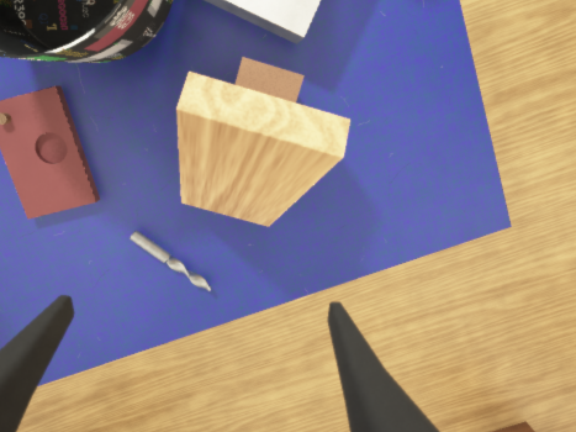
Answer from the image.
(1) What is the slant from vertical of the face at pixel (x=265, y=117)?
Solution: approx. 60 deg
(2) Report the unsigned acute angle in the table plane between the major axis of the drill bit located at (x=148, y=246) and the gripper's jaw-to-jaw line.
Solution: approx. 37 deg
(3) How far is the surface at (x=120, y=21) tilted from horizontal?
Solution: approx. 88 deg
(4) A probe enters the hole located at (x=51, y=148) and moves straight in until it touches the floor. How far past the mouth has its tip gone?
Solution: approx. 0.007 meters
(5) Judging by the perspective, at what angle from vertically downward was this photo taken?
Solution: approx. 18 deg
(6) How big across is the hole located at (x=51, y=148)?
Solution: approx. 0.034 meters
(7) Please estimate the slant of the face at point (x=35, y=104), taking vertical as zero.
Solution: approx. 90 deg
